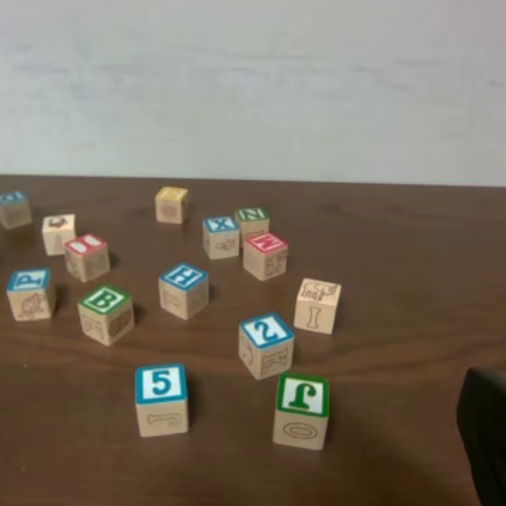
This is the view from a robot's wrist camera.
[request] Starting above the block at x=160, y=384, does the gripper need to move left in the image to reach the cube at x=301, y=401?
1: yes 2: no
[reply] 2
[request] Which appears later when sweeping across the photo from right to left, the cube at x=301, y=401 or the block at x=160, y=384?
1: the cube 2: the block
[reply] 2
